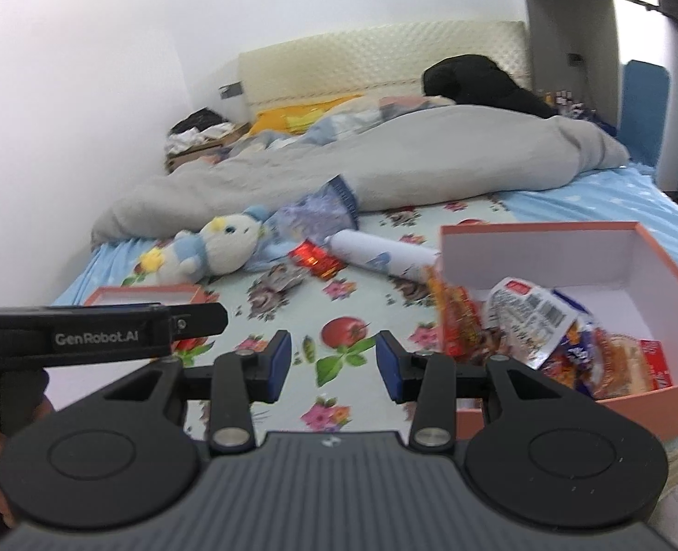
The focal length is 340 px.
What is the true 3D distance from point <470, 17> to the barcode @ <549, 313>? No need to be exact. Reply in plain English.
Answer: A straight line from point <470, 17> to the barcode @ <549, 313> would be 80 in long.
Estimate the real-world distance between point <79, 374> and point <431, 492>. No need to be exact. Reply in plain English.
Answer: As the crow flies, point <79, 374> to point <431, 492> is 26 in.
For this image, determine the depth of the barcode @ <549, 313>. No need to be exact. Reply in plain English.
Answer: The camera is separated from the barcode @ <549, 313> by 14 in.
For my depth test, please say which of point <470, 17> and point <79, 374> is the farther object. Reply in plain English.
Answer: Between point <470, 17> and point <79, 374>, the one lying at greater depth is point <470, 17>.
